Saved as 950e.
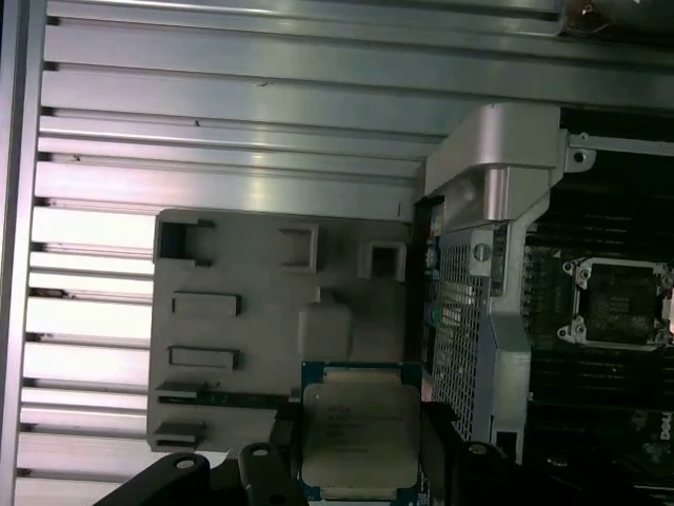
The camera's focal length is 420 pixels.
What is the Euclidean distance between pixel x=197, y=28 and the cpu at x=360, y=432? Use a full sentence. Taking depth into account, pixel x=197, y=28 and the cpu at x=360, y=432 are 0.359 m apart.
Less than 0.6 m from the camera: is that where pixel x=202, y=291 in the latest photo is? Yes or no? yes
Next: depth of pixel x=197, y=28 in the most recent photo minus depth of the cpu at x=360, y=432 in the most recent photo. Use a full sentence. Along the optical axis, pixel x=197, y=28 in the most recent photo is offset behind the cpu at x=360, y=432 in the most recent photo by 0.207 m.
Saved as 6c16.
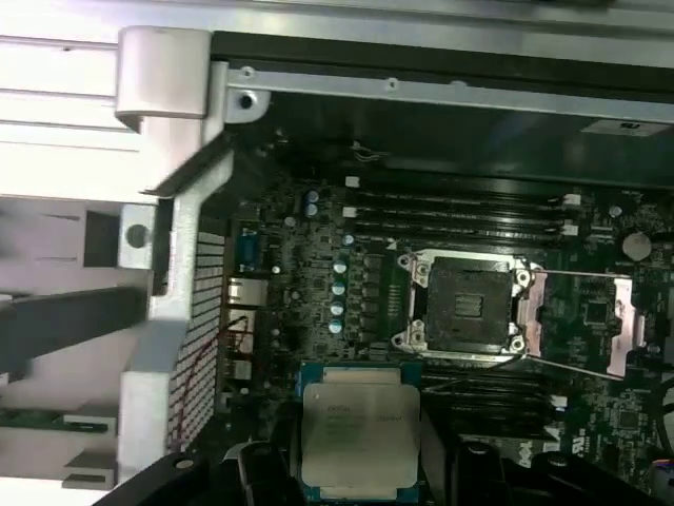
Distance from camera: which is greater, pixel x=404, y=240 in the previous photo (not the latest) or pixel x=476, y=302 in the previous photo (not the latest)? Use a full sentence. Between pixel x=404, y=240 in the previous photo (not the latest) and pixel x=476, y=302 in the previous photo (not the latest), the object deeper in the scene is pixel x=404, y=240 in the previous photo (not the latest).
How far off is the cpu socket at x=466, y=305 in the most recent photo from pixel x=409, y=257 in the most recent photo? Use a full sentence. Going straight from pixel x=409, y=257 in the most recent photo to the cpu socket at x=466, y=305 in the most recent photo covers 0.052 m.
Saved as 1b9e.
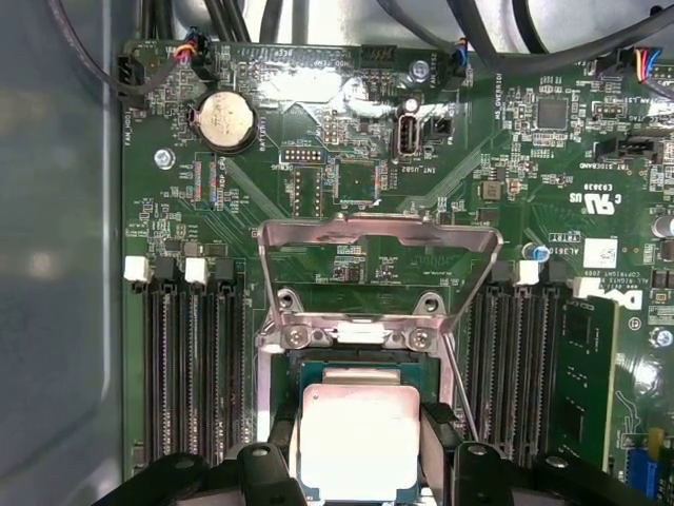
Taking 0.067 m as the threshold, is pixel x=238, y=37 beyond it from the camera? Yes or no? yes
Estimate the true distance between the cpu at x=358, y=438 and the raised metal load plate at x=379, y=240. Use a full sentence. From the cpu at x=358, y=438 to the raised metal load plate at x=379, y=240 it is 0.073 m.
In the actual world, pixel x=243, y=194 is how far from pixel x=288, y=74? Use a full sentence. The distance of pixel x=243, y=194 from pixel x=288, y=74 is about 0.048 m.
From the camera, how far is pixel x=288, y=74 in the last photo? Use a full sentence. Pixel x=288, y=74 in the last photo sits 0.157 m from the camera.
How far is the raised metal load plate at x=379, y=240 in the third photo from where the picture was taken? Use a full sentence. The camera sees the raised metal load plate at x=379, y=240 in the third photo at a depth of 0.162 m.
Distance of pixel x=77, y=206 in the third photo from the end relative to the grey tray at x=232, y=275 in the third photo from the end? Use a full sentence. As the crow flies, the grey tray at x=232, y=275 in the third photo from the end to pixel x=77, y=206 in the third photo from the end is 0.151 m.
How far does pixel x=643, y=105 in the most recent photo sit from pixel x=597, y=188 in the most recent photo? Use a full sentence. Between pixel x=597, y=188 in the most recent photo and pixel x=643, y=105 in the most recent photo, the distance is 0.036 m.
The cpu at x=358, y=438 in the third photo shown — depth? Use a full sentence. The photo places the cpu at x=358, y=438 in the third photo shown at a depth of 0.151 m.
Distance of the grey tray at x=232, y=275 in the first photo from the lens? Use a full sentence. Judging by eye, the grey tray at x=232, y=275 in the first photo is 0.355 m from the camera.
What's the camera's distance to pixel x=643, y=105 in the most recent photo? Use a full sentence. Relative to the camera, pixel x=643, y=105 in the most recent photo sits at a depth of 0.161 m.
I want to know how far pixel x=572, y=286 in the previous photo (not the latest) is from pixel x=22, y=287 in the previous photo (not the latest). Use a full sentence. The 3D distance between pixel x=572, y=286 in the previous photo (not the latest) and pixel x=22, y=287 in the previous photo (not the latest) comes to 0.399 m.
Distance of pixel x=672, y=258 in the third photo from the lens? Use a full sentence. Pixel x=672, y=258 in the third photo appears at a camera distance of 0.164 m.
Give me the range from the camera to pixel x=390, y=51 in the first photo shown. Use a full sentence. Pixel x=390, y=51 in the first photo shown appears at a camera distance of 0.361 m.
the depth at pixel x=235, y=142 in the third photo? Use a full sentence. The camera is separated from pixel x=235, y=142 in the third photo by 0.153 m.
